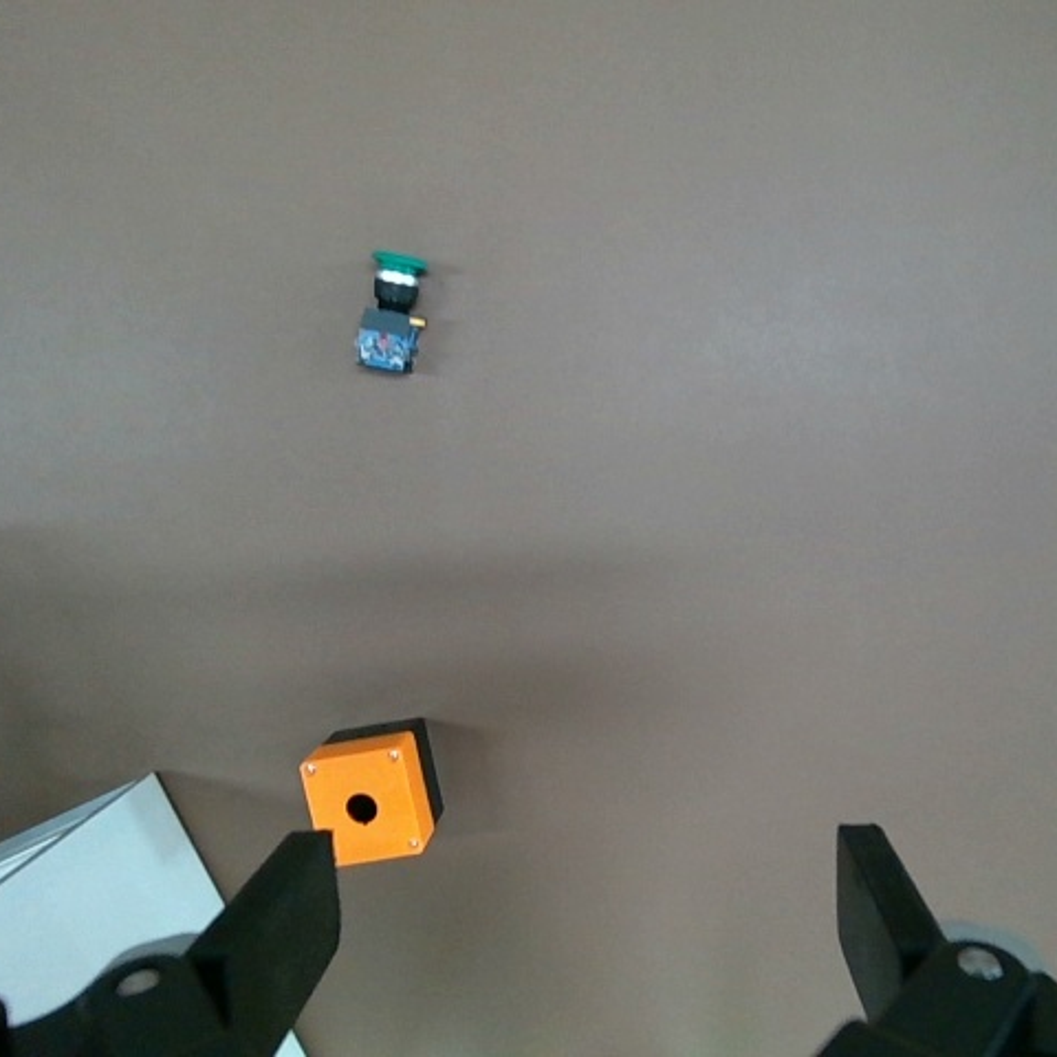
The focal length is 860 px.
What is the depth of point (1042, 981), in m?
0.11
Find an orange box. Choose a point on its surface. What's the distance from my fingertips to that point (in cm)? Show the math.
Where the fingertips would meet: pixel (588, 842), depth ≈ 16.4 cm
Orange box: pixel (371, 780), depth ≈ 58.2 cm
Forward = object depth - fingertip depth = 58.2 - 16.4 = 41.8 cm
Right of the fingertips ≈ -17.6 cm
Down from the fingertips ≈ 11.1 cm
Total distance = sqrt(forward^2 + right^2 + down^2) = sqrt(41.8^2 + (-17.6)^2 + 11.1^2) = 46.7 cm
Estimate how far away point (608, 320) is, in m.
0.60
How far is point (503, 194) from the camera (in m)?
0.59
